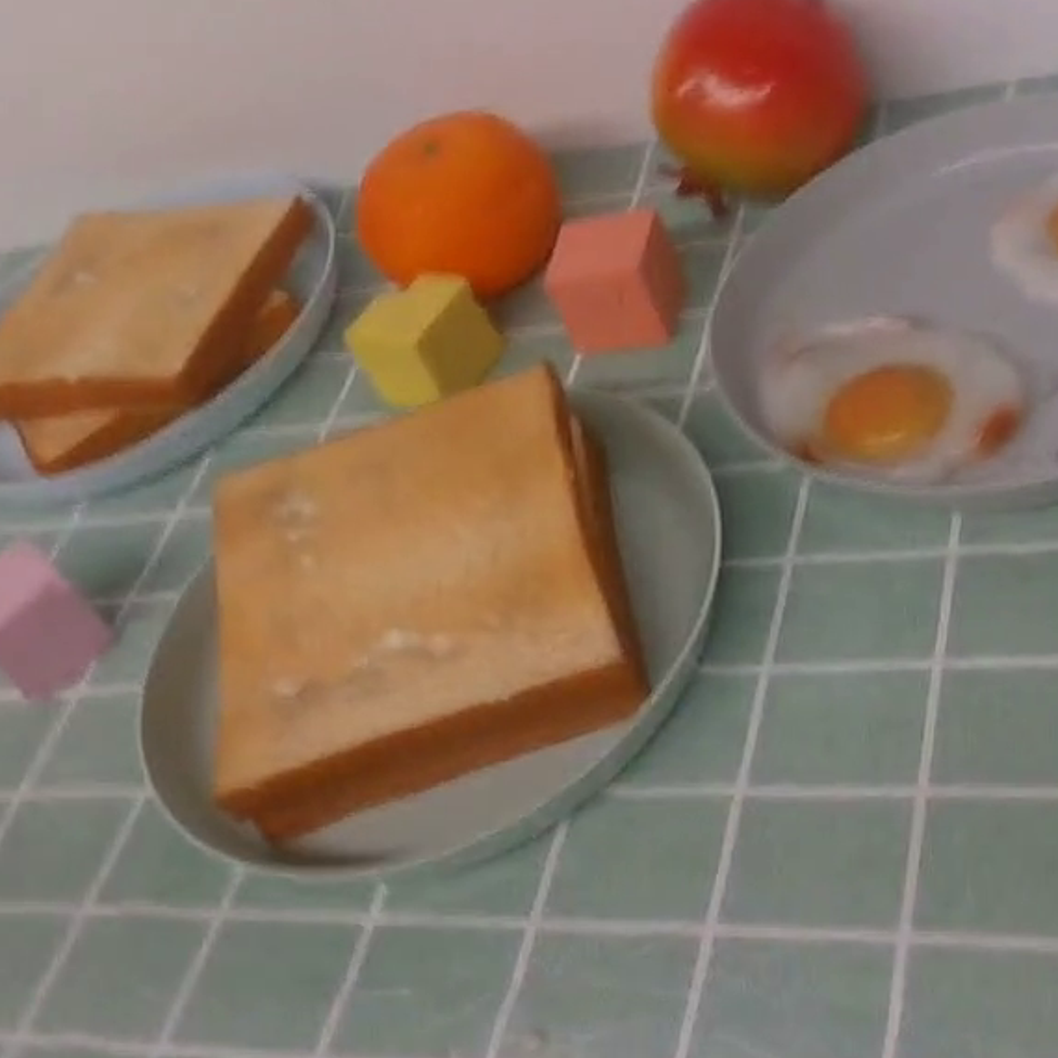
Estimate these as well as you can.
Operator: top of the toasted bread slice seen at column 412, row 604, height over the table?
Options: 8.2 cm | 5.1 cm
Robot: 5.1 cm
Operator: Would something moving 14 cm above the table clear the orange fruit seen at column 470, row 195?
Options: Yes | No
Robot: Yes
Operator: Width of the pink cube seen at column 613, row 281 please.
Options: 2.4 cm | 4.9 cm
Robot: 4.9 cm
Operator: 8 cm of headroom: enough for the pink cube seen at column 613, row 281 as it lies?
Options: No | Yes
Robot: Yes
